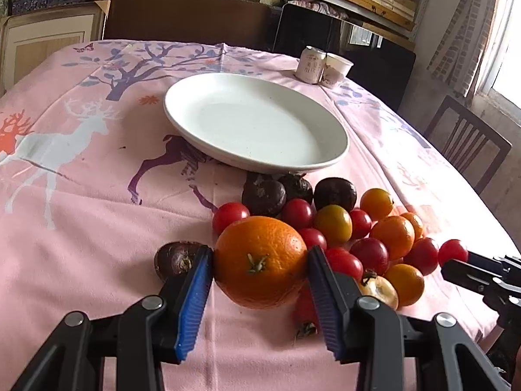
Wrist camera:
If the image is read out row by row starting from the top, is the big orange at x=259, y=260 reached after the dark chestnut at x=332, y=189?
yes
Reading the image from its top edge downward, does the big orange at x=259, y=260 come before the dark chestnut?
no
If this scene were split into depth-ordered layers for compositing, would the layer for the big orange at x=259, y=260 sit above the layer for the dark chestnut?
yes
